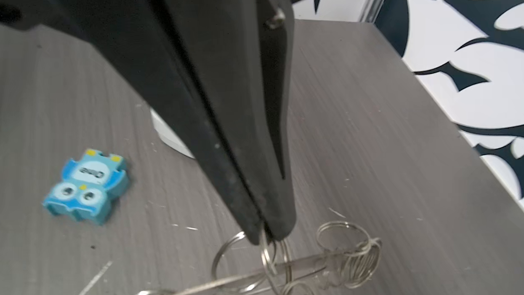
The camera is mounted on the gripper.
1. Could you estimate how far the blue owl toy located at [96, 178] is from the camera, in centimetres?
It's 28.2 centimetres away.
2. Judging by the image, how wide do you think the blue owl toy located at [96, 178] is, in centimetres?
Close to 5.5 centimetres.
